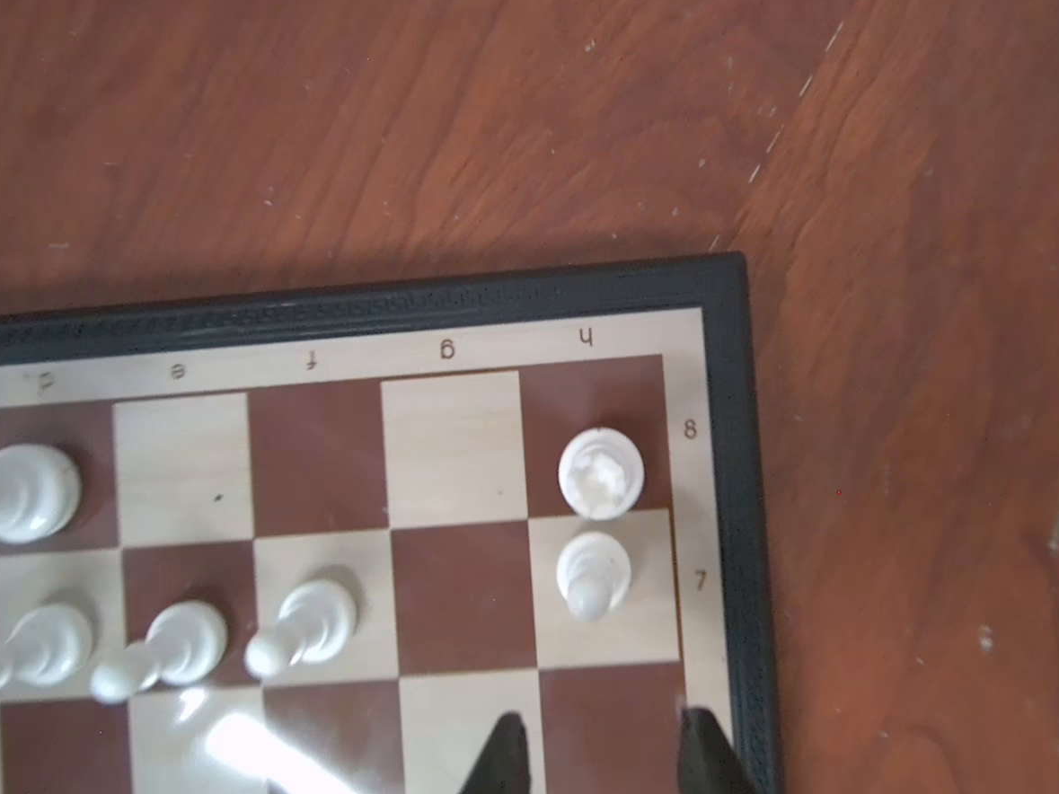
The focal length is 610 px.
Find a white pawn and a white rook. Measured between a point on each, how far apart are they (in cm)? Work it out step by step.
White pawn: at (594, 576), depth ≈ 13.3 cm
White rook: at (602, 473), depth ≈ 12.8 cm
Gap in the image plane ≈ 2.2 cm
Depth gap = 13.3 - 12.8 = 0.5 cm
Straight-line distance = √(gap in the image plane² + depth gap²) = √(2.2² + 0.5²) = 2.3 cm
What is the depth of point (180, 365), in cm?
13.9
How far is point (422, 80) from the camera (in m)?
0.155
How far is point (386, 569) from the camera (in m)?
0.136
